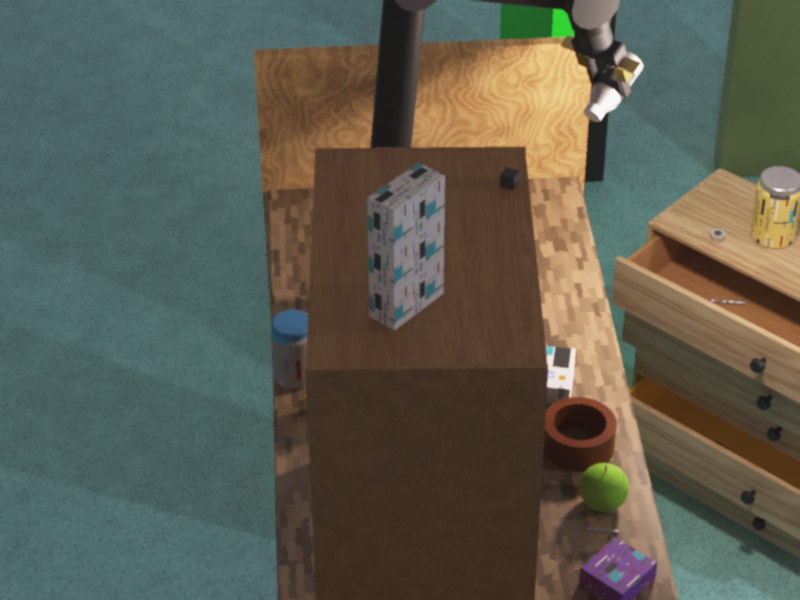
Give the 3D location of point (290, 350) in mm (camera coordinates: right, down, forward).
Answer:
(-161, 74, 2788)

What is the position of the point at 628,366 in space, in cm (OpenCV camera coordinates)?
(50.4, 14.7, 419.3)

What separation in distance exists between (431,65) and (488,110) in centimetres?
13.3

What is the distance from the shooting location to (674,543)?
378.4 centimetres

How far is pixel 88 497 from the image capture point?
3.89 metres

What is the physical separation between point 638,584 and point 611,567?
0.137 ft

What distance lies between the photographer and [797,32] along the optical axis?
14.673 feet

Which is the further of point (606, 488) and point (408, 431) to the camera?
point (606, 488)

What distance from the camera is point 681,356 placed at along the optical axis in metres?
3.59

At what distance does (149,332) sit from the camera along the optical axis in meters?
4.29

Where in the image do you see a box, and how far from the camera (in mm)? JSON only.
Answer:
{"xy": [618, 571], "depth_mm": 2521}

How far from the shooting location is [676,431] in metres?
3.70

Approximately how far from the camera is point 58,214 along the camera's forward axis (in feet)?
15.20

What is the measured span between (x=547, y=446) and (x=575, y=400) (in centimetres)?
8.6

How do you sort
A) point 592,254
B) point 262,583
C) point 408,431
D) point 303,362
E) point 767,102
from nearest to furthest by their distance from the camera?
point 408,431 < point 303,362 < point 592,254 < point 262,583 < point 767,102

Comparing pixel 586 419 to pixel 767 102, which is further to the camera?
pixel 767 102

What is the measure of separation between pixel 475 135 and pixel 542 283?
12.23 inches

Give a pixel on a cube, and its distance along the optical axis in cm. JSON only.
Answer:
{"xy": [509, 178], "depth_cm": 231.1}

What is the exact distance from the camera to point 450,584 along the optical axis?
2.29 meters
